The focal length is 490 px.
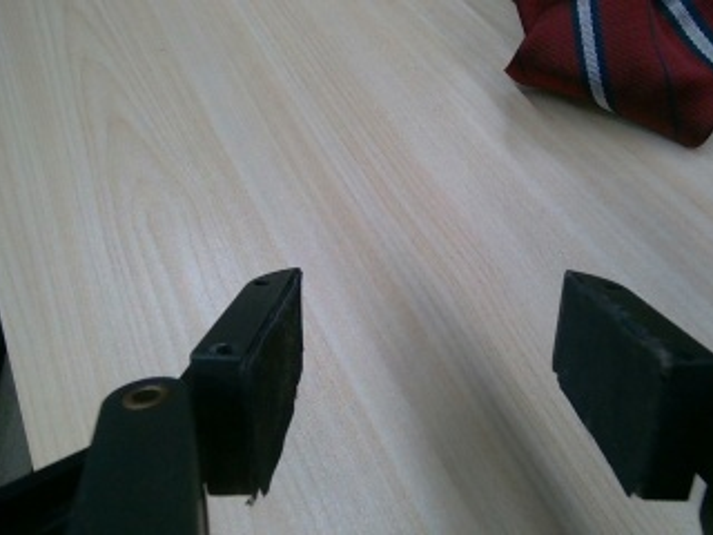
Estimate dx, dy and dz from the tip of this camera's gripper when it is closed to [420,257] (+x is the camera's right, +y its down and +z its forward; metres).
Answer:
(0.006, -0.010, 0.045)

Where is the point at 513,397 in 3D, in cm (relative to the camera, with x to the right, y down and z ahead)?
(4.5, 3.7, 13.6)

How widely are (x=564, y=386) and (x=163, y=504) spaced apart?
0.249ft

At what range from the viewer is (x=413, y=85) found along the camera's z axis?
0.180 m

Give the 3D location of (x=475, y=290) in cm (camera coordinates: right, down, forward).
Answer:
(3.7, 0.7, 14.8)

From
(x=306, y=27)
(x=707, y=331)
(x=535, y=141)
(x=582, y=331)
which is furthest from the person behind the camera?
(x=306, y=27)

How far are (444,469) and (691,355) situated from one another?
0.280 feet

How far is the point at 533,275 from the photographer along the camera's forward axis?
146mm

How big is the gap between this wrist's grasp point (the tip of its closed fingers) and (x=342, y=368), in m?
0.050

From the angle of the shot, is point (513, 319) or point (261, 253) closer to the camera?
point (513, 319)

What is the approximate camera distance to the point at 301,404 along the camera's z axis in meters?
0.150

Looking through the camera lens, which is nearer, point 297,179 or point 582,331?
point 582,331

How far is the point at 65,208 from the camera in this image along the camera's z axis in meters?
0.201

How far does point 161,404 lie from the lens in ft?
0.219

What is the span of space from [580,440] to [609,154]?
89mm

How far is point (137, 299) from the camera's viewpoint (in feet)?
0.583

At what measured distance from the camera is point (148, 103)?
0.688ft

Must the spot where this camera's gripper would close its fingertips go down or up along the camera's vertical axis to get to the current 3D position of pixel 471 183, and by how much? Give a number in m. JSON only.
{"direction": "up", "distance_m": 0.035}

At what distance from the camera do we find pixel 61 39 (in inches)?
9.40

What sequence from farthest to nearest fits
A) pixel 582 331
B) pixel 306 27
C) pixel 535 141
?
pixel 306 27 > pixel 535 141 > pixel 582 331

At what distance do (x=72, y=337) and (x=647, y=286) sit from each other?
0.632ft

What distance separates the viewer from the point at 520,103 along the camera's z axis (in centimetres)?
16.6

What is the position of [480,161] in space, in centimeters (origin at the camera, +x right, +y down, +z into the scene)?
(4.2, -3.6, 16.3)

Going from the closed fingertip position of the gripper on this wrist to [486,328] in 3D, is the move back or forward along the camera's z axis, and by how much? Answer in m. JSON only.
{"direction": "forward", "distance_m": 0.032}

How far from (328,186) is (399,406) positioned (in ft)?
0.263

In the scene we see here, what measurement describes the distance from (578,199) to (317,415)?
10.6cm

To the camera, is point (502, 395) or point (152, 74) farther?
point (152, 74)
